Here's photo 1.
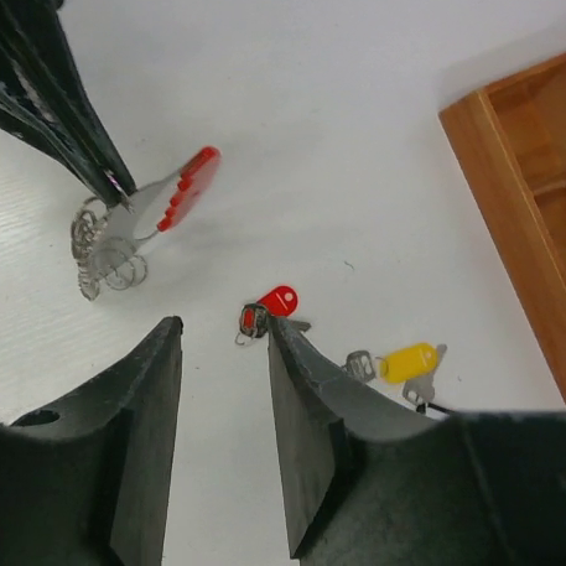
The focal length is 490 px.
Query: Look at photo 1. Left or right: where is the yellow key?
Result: right
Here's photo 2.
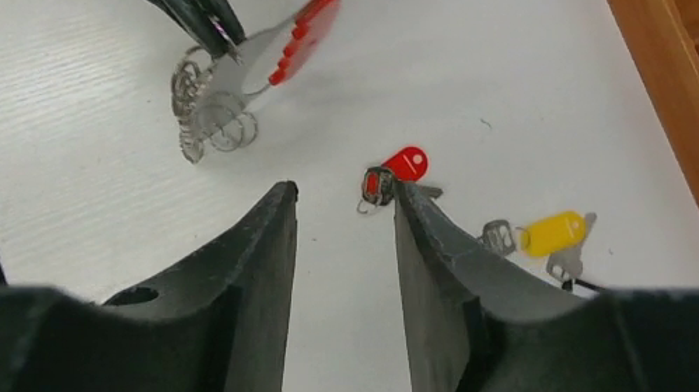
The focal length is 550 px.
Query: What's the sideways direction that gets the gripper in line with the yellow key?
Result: right
